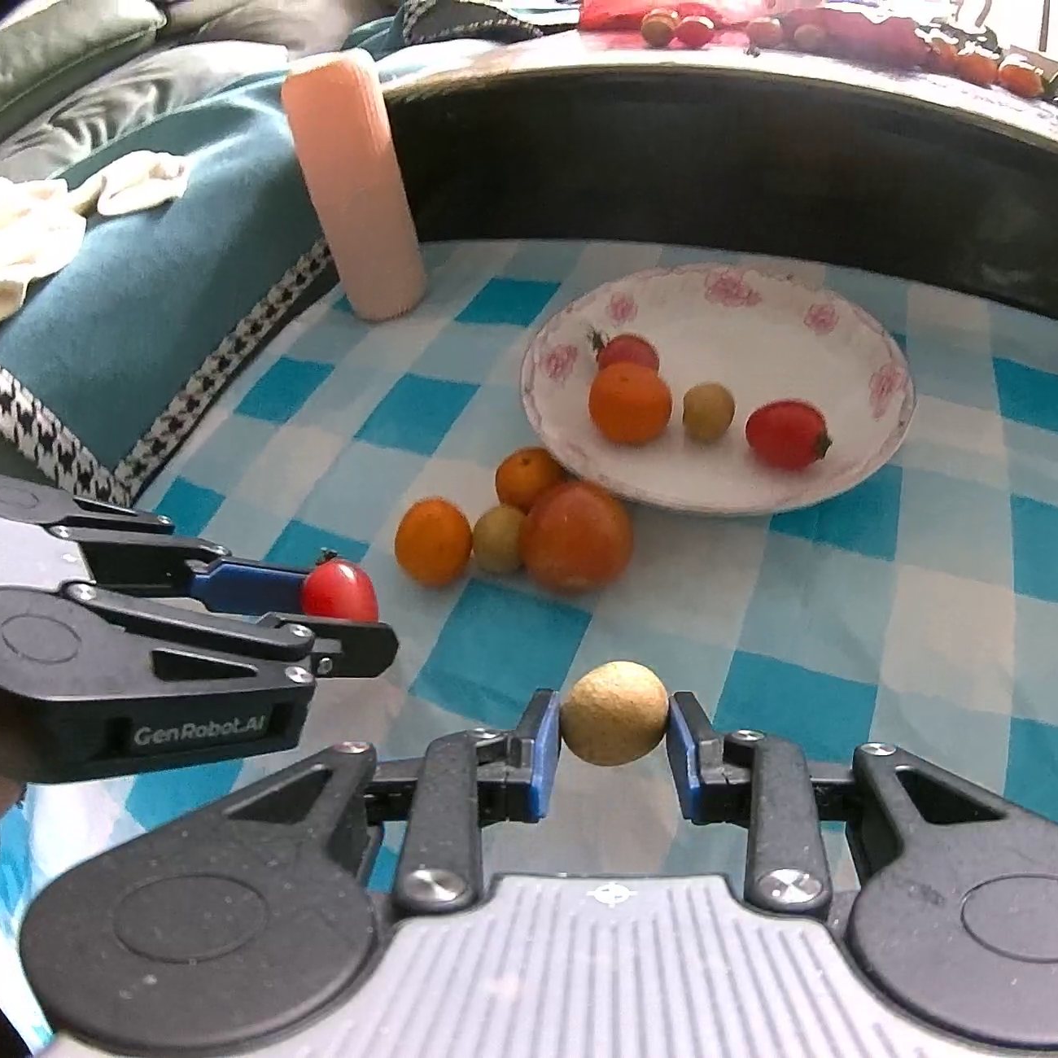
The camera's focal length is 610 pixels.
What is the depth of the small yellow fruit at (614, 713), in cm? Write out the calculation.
Real size ≈ 2.4 cm
Edge pixels: (614, 662), (614, 766)
Apparent size = 766 - 662 = 104 px
Depth = focal length × real size / apparent size = 610 × 2.4 / 104 = 14.1 cm
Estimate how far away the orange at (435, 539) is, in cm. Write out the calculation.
Real size ≈ 3.4 cm
Edge pixels: (415, 581), (453, 505)
Apparent size = √((453 - 415)² + (581 - 505)²) = 85 px
Depth = focal length × real size / apparent size = 610 × 3.4 / 85 = 24.4 cm
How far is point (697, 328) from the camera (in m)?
0.32
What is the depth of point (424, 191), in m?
0.40
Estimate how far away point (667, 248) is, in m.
0.38
